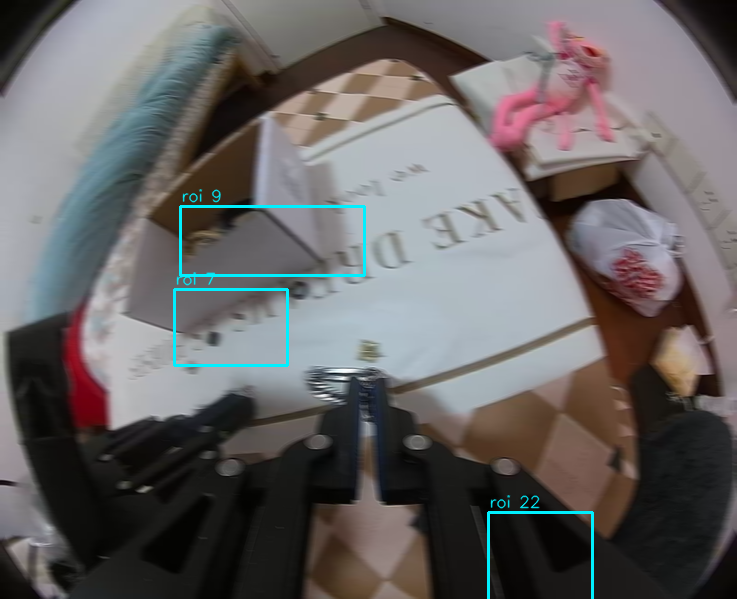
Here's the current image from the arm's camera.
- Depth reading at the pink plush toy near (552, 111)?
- I'd estimate 42.8 cm.
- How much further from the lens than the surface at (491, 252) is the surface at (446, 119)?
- Around 4.5 cm, I think.
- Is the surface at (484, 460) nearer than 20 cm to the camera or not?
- Yes.
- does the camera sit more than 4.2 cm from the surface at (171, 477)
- Yes.
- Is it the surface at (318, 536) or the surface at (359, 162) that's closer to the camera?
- Should be the surface at (318, 536).
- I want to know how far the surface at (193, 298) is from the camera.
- The camera is 19.9 cm from the surface at (193, 298).
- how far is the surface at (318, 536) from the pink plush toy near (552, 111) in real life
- It comes to 82.9 cm.
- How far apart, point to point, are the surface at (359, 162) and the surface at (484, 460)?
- Estimated: 24.1 cm.
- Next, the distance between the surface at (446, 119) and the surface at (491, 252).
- Somewhere around 14.5 cm.
